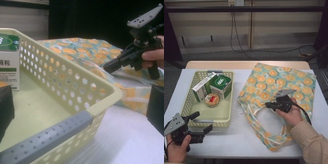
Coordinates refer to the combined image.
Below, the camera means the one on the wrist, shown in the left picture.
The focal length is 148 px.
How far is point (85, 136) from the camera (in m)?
0.177
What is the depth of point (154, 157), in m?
0.197
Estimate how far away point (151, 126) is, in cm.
25.0
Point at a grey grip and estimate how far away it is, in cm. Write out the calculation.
Location: (47, 140)
Opposite edges: (37, 134), (46, 152)
Size in pixels = √((46 - 37)² + (152 - 134)²) = 20 px
Real size ≈ 1.4 cm
Distance from the camera = focal length × real size / size in pixels = 148 × 1.4 / 20 = 10.4 cm
